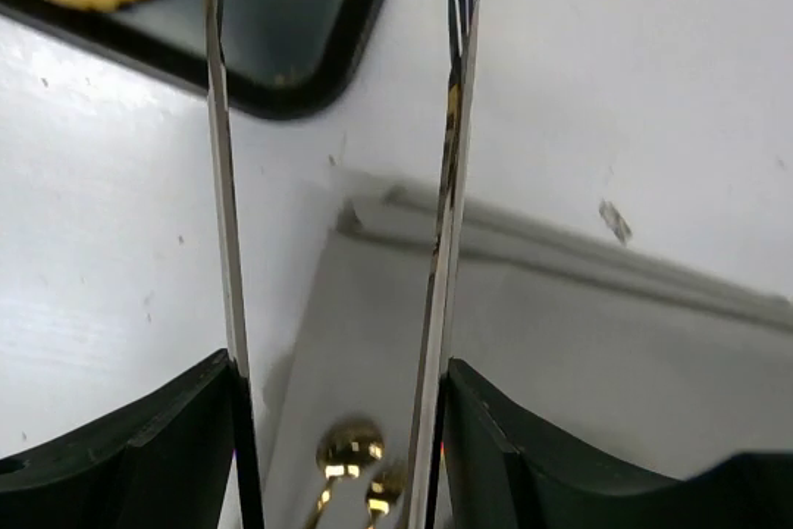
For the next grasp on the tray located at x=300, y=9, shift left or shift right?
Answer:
left
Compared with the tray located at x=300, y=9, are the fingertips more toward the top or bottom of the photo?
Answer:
bottom
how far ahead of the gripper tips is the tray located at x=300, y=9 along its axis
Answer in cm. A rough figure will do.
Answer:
approx. 20 centimeters
